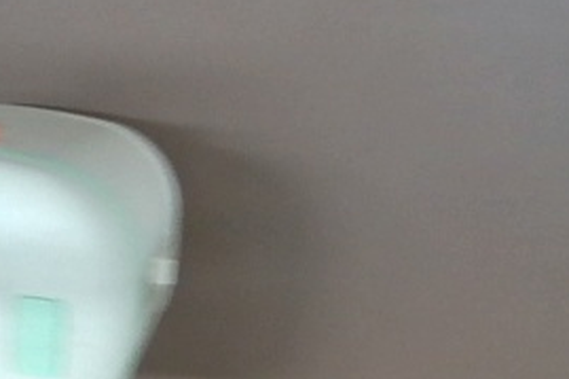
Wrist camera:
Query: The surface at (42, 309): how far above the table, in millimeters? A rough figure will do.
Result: The surface at (42, 309) is 173mm above the table.
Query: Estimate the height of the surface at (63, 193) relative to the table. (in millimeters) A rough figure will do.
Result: Relative to the table, the height of the surface at (63, 193) is 163mm.
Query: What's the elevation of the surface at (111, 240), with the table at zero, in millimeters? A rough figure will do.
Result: The surface at (111, 240) is 159mm above the table.
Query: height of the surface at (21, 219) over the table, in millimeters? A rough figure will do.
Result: Measured up from the table, the surface at (21, 219) is at 173mm.
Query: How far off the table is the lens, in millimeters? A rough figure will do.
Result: The lens's height over the table is 543mm.
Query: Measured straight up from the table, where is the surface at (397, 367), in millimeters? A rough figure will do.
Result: The surface at (397, 367) is 0mm above the table.
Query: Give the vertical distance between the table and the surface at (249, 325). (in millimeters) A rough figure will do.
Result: The surface at (249, 325) is 0mm above the table.
